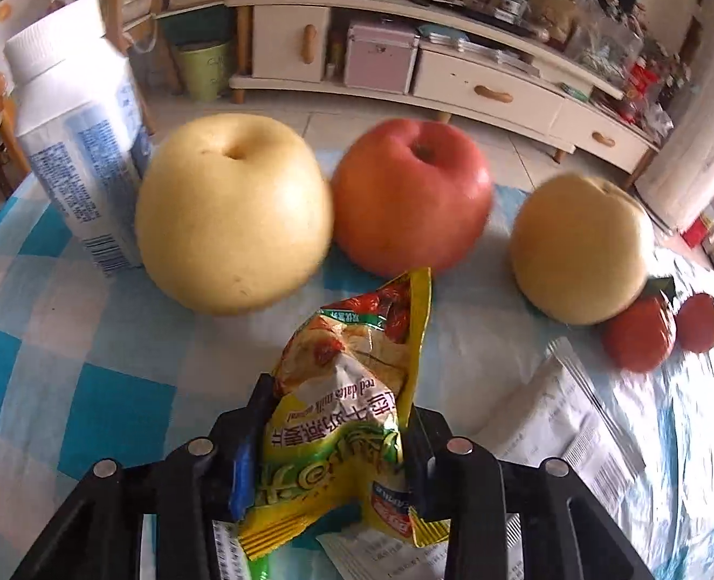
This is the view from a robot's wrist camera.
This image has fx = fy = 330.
The camera sees the flat white packet at <386, 563> at a depth of 83 mm.
The camera is separated from the silver-white packet at <548, 429> by 107 mm.
The crumpled yellow snack wrapper at <348, 353> is at a depth of 93 mm.
Of the red apple at <408, 192> and the large yellow pear at <230, 213>, the one with the larger depth is the red apple.
